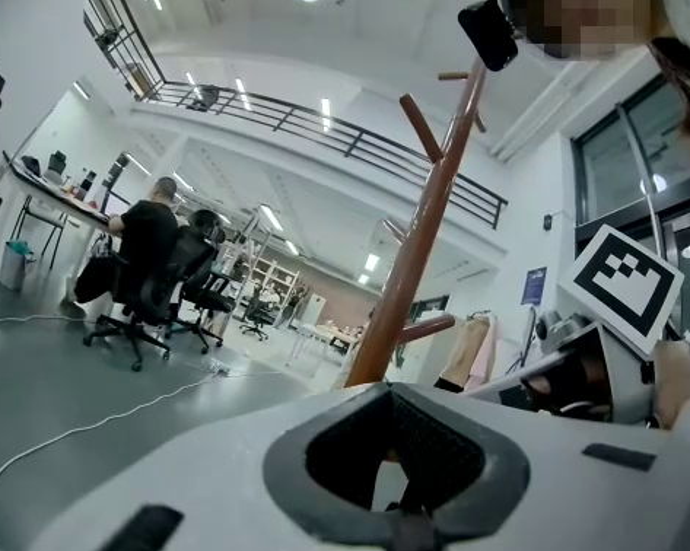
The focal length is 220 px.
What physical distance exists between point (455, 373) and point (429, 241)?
2.17 meters

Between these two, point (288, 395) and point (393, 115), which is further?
point (393, 115)

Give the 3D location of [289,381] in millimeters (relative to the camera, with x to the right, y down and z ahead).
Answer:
(-782, 1420, 2841)

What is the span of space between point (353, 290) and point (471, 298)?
299.7cm

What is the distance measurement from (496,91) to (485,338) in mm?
3836

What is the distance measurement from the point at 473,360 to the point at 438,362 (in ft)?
4.41

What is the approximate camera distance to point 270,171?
3280 mm

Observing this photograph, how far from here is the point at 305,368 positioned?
12.861 ft

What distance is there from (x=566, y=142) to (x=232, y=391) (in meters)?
5.26

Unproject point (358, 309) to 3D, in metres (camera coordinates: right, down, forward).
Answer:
(0.307, 0.834, 5.301)

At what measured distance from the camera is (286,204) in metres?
4.36

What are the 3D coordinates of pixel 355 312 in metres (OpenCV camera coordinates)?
(0.235, 0.902, 5.290)

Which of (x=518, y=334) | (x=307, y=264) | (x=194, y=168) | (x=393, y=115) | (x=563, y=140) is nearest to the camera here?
(x=518, y=334)

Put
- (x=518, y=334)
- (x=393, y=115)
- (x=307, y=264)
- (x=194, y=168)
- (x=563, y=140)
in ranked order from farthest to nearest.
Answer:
(x=307, y=264)
(x=194, y=168)
(x=393, y=115)
(x=563, y=140)
(x=518, y=334)

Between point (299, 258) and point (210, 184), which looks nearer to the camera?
point (210, 184)

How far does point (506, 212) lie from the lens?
9.504ft

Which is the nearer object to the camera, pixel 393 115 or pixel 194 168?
pixel 393 115

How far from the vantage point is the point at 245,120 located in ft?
10.48

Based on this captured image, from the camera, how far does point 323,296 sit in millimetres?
5543

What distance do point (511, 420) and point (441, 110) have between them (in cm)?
466.0

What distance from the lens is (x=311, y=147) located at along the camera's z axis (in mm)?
3002

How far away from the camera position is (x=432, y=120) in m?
3.43

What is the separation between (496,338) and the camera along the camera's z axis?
1.69 m
